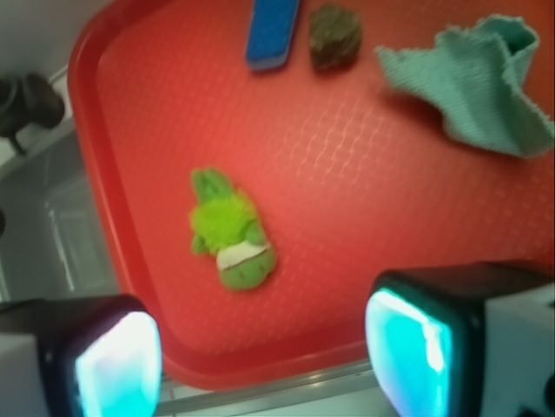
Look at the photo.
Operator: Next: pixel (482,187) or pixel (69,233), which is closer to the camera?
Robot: pixel (482,187)
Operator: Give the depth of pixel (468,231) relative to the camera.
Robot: 15.5 centimeters
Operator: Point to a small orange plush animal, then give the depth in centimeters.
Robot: I can't spot any small orange plush animal.
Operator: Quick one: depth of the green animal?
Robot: 16.2 centimeters
